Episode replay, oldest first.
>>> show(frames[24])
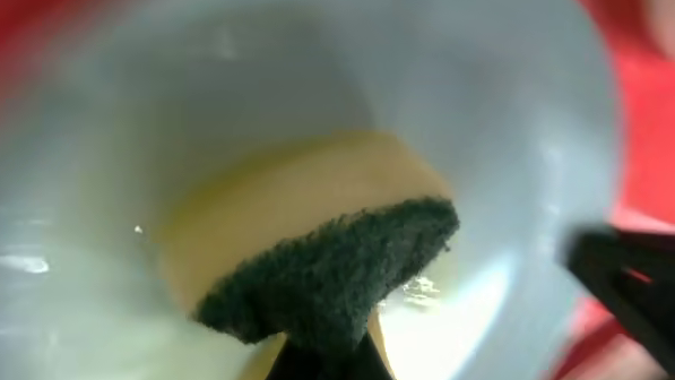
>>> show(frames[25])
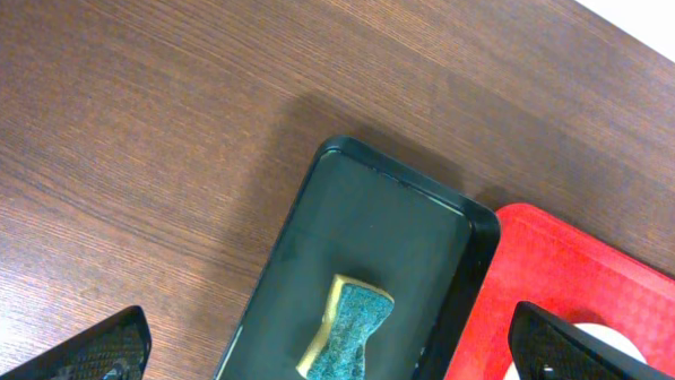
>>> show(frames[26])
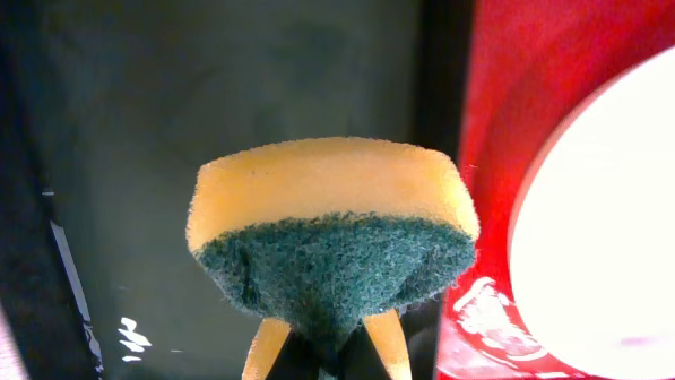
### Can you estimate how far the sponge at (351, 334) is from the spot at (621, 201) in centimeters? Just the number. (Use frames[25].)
35.5

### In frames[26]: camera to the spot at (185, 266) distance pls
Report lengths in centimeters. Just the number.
18.8

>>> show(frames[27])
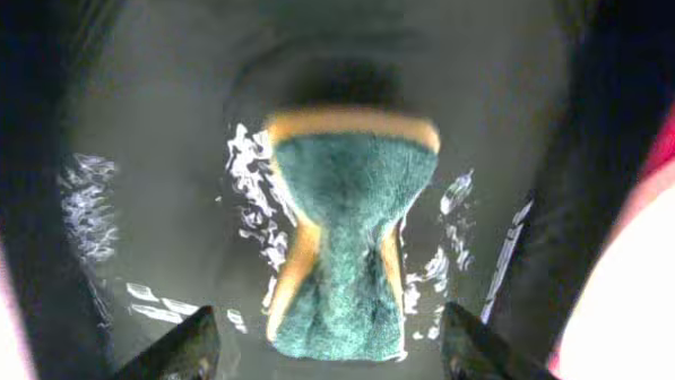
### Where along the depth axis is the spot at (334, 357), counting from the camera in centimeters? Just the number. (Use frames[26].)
6.6

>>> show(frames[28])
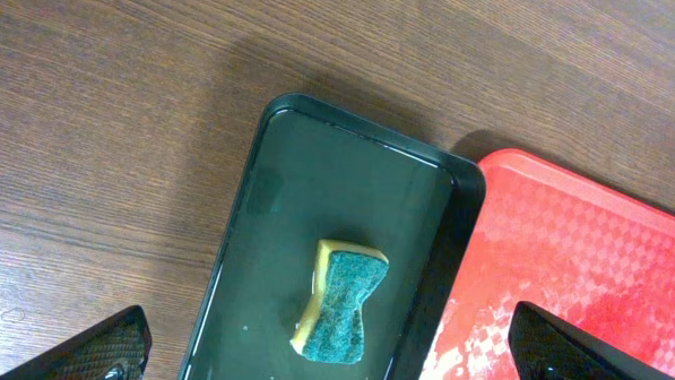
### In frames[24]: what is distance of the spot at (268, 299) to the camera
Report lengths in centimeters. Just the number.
7.3

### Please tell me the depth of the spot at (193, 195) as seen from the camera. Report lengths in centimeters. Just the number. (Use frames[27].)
14.5

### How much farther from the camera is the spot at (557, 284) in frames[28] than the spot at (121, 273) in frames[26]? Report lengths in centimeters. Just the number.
19.9

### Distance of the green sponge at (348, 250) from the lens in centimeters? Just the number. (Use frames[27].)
12.5

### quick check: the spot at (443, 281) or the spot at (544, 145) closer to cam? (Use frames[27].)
spot at (544, 145)

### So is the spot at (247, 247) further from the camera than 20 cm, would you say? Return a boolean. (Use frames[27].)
False

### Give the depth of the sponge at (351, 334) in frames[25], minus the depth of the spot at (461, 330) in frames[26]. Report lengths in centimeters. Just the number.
10.1

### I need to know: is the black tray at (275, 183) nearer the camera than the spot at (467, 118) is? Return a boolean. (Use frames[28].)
True

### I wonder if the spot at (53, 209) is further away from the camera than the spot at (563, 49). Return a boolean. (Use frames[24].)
False

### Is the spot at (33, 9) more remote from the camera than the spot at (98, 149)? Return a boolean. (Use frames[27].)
False

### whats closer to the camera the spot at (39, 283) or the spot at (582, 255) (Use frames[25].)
spot at (39, 283)

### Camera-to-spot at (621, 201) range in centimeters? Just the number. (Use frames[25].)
42.8

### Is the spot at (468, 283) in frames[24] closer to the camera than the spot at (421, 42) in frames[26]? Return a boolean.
True

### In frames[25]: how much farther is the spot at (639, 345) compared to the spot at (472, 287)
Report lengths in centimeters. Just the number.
7.6

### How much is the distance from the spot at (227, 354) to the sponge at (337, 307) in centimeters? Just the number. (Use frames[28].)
9.8

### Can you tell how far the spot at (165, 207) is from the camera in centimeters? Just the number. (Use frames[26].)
17.7

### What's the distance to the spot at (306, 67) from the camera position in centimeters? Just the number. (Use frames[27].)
12.8

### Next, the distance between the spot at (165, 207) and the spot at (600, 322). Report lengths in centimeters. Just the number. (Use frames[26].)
25.6

